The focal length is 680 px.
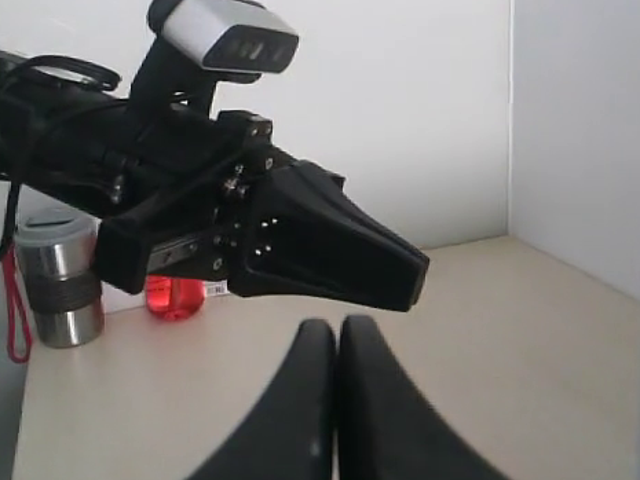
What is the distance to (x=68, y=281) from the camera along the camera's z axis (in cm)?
79.2

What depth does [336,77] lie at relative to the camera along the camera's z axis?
888 millimetres

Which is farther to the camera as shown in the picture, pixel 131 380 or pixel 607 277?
pixel 607 277

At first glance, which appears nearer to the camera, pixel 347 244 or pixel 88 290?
pixel 347 244

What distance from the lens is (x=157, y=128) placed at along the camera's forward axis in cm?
32.5

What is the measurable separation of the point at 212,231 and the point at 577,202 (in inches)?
28.07

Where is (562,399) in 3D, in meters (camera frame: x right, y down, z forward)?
(0.226, 0.148, 0.644)

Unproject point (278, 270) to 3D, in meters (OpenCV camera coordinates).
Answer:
(-0.020, 0.014, 0.329)

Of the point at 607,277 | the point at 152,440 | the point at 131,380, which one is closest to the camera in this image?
the point at 152,440

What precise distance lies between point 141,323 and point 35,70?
559 mm

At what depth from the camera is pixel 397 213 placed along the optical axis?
0.98 meters

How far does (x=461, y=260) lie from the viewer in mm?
982

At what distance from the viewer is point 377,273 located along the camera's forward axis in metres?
0.32

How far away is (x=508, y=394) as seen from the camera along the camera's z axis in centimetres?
66.1

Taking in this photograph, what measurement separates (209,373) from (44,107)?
454 mm

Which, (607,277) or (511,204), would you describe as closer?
(607,277)

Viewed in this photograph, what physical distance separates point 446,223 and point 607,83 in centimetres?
31.0

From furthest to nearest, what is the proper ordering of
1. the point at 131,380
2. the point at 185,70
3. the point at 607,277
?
the point at 607,277
the point at 131,380
the point at 185,70

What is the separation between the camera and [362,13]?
0.87 meters

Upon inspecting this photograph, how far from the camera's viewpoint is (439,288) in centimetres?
90.1

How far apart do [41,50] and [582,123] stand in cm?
66.8

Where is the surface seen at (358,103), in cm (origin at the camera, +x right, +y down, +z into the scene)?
(5.2, -18.5, 90.9)

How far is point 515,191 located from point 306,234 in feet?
2.58
